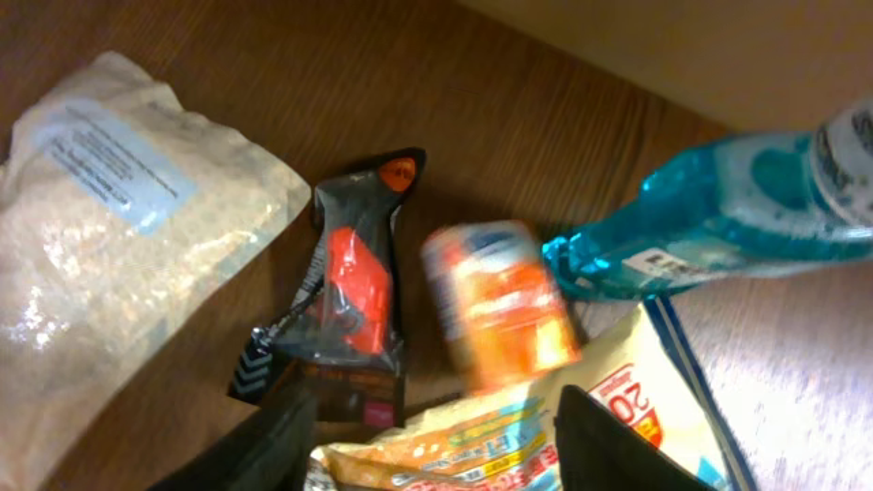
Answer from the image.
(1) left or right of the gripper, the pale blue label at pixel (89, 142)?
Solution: left
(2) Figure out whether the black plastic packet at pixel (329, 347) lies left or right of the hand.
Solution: left
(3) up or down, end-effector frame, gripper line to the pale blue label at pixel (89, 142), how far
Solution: 3 cm up
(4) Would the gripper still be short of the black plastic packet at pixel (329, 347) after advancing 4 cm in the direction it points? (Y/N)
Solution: Y
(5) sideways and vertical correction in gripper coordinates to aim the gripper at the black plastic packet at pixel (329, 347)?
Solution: 5 cm left and 5 cm down
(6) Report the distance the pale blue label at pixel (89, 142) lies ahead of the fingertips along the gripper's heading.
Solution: 13 cm
